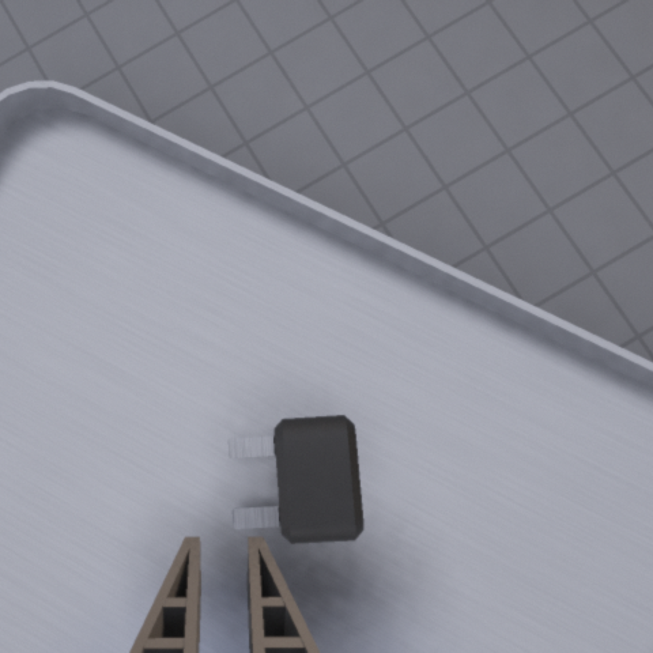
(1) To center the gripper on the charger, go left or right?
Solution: right
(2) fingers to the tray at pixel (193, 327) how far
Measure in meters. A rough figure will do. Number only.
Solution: 0.13
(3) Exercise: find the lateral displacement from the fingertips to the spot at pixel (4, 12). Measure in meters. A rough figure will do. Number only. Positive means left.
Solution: 0.08
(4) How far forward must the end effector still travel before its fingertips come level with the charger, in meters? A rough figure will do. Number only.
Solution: 0.08
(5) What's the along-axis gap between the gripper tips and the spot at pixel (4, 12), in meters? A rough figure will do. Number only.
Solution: 0.22
